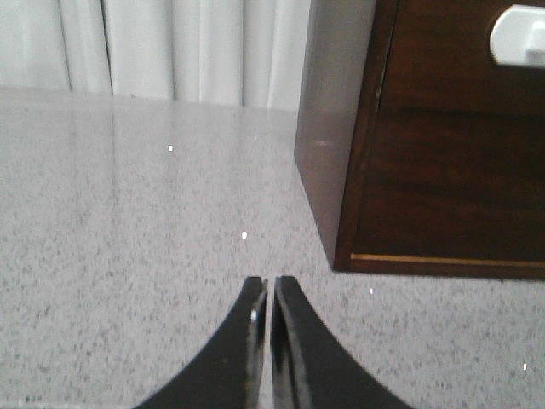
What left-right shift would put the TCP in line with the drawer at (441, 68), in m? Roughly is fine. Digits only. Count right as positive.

0.10

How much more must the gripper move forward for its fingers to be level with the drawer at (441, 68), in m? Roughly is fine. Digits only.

0.15

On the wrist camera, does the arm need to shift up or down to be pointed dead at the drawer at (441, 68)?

up

